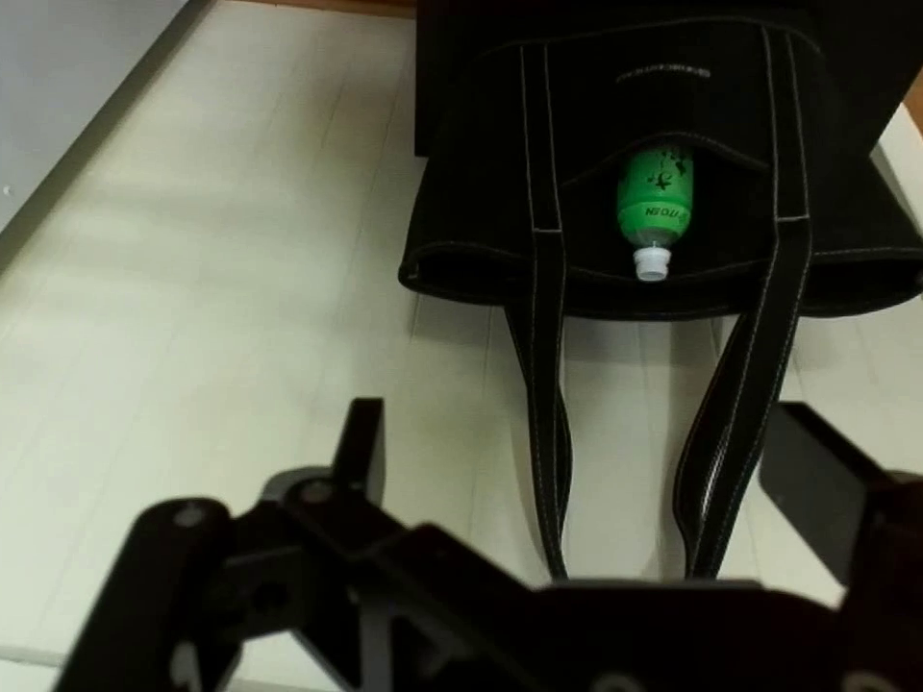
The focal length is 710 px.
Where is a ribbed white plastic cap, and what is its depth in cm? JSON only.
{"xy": [652, 258], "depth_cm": 60.5}
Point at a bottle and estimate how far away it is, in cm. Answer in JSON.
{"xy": [657, 179], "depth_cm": 60.4}
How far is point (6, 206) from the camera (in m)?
0.784
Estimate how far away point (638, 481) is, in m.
0.667
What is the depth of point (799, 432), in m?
0.143
